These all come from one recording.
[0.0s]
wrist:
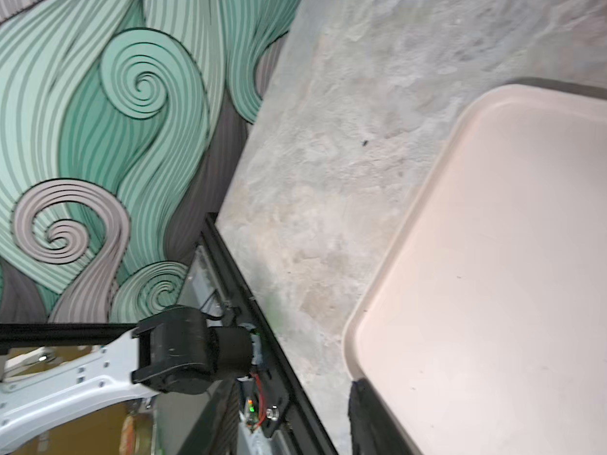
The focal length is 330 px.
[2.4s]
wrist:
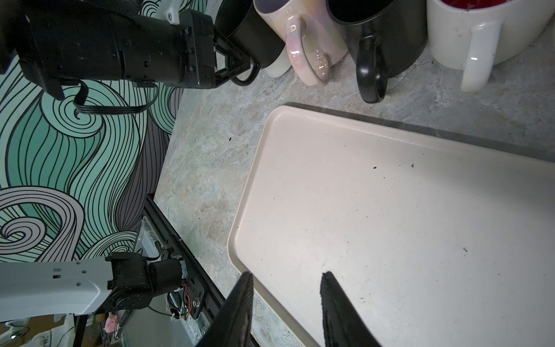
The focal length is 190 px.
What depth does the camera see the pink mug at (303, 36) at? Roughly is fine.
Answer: 8 inches or so.
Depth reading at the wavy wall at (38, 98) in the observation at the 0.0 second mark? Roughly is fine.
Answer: It's roughly 18 inches from the lens.
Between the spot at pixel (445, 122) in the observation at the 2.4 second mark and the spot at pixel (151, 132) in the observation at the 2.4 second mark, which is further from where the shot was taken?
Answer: the spot at pixel (151, 132) in the observation at the 2.4 second mark
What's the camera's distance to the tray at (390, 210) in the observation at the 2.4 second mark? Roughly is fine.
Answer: Close to 8 inches.
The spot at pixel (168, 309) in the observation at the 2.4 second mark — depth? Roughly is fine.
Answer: It's about 18 inches away.
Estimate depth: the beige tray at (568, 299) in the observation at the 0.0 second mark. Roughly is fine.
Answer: Around 8 inches.
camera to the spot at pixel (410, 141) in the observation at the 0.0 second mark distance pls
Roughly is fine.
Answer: That's 13 inches.
